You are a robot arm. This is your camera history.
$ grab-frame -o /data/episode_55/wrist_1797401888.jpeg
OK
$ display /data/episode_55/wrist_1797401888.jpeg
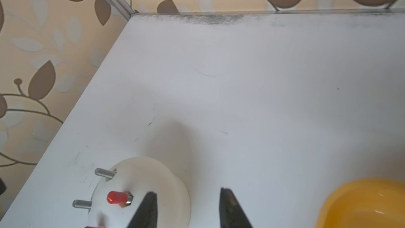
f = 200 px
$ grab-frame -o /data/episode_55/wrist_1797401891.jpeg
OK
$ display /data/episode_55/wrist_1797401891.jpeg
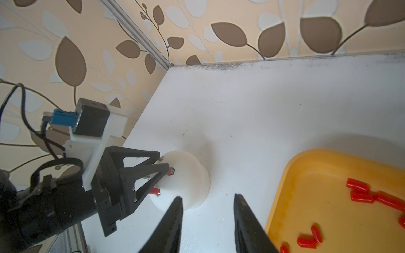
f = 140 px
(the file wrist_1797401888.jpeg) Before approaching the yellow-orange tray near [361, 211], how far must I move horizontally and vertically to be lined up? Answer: right 17.9 cm; down 11.1 cm
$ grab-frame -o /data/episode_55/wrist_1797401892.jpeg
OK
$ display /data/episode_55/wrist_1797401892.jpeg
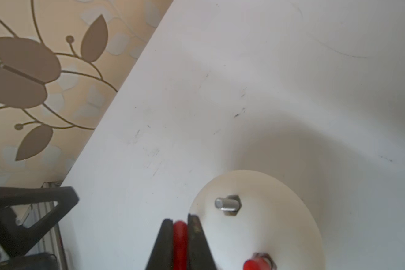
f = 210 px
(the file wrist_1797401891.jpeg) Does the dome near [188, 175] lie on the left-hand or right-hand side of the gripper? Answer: left
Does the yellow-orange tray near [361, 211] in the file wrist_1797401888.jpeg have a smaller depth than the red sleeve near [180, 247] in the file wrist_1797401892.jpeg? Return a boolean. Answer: false
